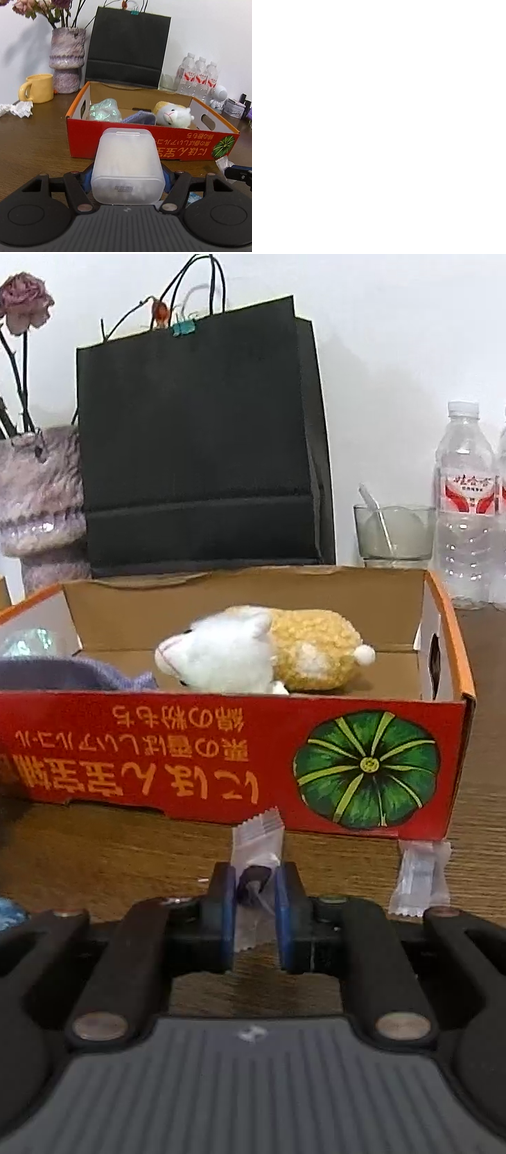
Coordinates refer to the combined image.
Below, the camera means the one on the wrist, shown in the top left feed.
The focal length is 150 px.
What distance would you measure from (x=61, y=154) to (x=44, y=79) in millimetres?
273

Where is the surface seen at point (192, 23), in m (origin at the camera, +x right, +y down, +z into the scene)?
(0.289, -0.454, 0.468)

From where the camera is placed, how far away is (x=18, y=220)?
0.126ft

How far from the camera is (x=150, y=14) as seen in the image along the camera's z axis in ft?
1.233

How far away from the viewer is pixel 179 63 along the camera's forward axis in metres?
0.565

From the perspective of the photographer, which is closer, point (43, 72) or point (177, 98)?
point (177, 98)

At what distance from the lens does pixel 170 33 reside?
1.632 feet

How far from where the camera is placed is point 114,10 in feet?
1.217

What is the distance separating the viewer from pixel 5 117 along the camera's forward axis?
0.940 ft

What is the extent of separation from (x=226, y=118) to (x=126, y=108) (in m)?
0.484

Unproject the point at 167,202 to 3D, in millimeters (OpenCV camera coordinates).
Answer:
(21, 38, 62)

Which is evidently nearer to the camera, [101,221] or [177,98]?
[101,221]

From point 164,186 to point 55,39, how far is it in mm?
513

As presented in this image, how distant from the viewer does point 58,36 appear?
37.4 centimetres

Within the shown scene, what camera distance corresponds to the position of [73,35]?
38.6 centimetres

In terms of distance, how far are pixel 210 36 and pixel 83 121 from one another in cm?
68.2

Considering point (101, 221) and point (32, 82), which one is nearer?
point (101, 221)
